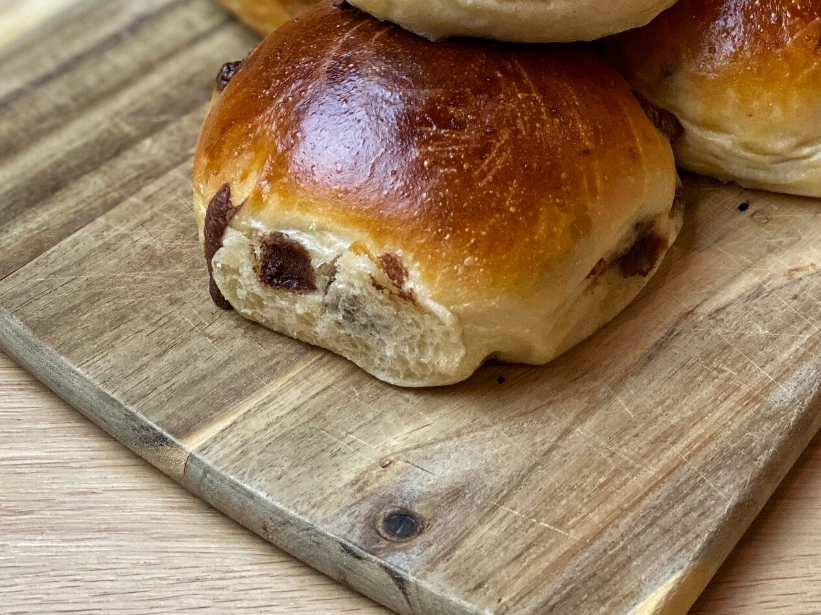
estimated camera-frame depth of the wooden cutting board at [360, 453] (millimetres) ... 422
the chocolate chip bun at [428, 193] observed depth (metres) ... 0.42
